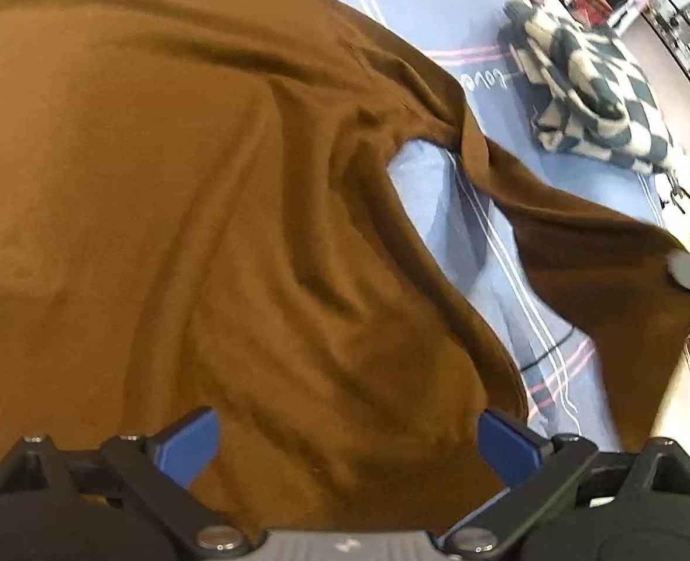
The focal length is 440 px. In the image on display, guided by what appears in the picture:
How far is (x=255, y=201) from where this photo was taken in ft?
0.887

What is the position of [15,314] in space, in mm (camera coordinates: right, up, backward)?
(-172, -14, -181)

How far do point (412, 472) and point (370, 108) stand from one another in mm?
267

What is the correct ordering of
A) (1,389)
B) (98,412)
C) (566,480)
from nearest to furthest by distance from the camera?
(566,480), (1,389), (98,412)

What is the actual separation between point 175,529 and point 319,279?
0.218 m

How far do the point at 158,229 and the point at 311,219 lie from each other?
0.096 metres

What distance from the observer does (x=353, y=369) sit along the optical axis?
261 mm

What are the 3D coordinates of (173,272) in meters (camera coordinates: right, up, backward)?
(-0.093, 0.005, -0.226)

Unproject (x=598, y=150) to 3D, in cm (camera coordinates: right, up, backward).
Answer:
(28.9, 15.4, -42.8)

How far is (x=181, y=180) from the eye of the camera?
0.251 metres

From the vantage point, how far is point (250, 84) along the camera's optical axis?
11.88 inches

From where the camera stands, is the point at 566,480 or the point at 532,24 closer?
the point at 566,480

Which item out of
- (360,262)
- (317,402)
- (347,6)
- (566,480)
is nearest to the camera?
(566,480)

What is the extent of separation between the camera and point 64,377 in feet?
0.614

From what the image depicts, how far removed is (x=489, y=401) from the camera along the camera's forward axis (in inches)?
11.49

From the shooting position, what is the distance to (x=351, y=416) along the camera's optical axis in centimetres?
24.6

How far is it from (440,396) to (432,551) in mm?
227

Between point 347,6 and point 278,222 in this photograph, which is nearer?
point 278,222

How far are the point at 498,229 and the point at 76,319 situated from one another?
13.24 inches

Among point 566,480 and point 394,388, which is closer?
point 566,480

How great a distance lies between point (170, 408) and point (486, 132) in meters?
0.395

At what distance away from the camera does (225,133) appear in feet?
0.912

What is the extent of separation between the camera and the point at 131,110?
0.818 ft
